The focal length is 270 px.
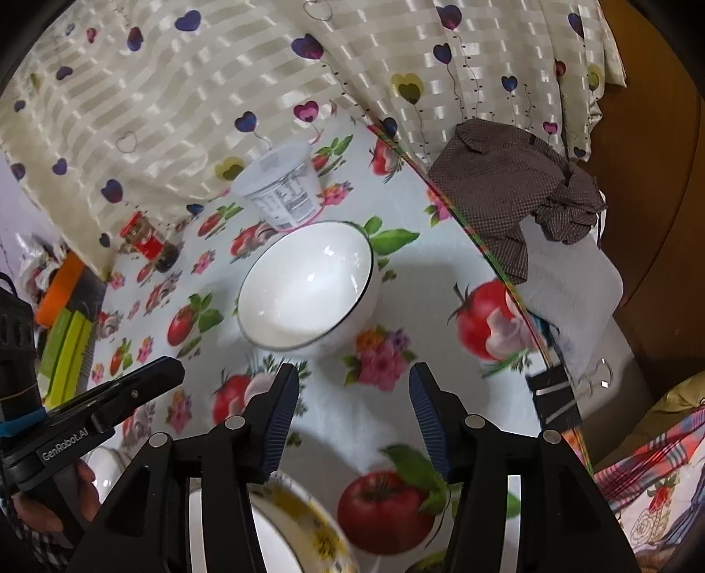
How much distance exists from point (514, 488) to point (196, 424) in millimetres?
300

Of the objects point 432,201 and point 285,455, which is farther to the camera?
point 432,201

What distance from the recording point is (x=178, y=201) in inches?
20.60

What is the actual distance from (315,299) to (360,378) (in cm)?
9.2

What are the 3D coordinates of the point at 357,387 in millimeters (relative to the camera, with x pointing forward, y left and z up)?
(204, -5, -68)

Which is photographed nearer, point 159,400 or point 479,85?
point 159,400

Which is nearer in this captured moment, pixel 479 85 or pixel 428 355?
pixel 428 355

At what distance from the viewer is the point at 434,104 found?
0.437 metres

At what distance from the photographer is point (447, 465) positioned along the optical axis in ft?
0.211

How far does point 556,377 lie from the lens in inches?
5.76

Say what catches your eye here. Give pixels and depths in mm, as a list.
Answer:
- brown cloth (507, 189): 422 mm
- red-capped jar (146, 238): 407 mm
- white bowl (309, 282): 257 mm
- yellow-flowered plate (317, 520): 116 mm
- lidded white tub (282, 189): 294 mm
- binder clip (555, 397): 140 mm

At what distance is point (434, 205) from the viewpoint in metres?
0.255

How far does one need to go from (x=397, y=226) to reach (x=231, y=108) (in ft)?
1.386

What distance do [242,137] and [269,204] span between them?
290mm

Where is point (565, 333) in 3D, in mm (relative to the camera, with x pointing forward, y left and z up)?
(364, -374, -59)

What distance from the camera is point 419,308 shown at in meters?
0.221

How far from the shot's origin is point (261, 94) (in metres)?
0.391

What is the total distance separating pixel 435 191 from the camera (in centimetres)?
26.0
